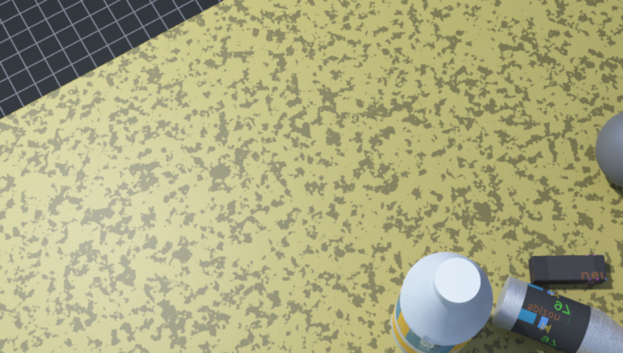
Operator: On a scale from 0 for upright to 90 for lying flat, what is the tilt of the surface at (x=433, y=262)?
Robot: 29°
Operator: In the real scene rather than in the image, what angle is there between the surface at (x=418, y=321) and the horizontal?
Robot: 61°
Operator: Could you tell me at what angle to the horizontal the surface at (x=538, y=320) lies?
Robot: 27°
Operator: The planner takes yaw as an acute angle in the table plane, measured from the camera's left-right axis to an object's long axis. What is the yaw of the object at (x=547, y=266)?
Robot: 1°
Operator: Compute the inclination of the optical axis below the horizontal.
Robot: 71°
